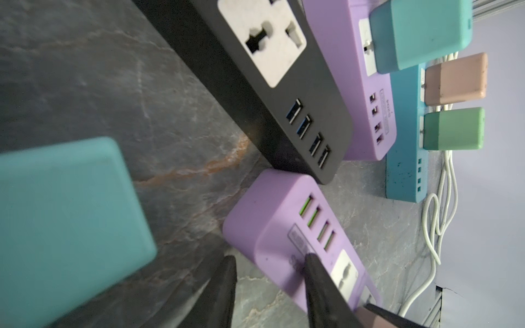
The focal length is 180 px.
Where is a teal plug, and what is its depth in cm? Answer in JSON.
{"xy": [454, 129], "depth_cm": 19.8}
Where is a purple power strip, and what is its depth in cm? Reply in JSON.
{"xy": [281, 223], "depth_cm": 8.6}
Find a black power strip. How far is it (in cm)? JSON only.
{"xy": [277, 94], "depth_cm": 8.2}
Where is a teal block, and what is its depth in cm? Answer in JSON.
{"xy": [77, 239], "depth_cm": 4.8}
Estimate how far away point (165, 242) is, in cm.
8.4
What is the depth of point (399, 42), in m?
0.121
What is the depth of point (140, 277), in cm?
7.9
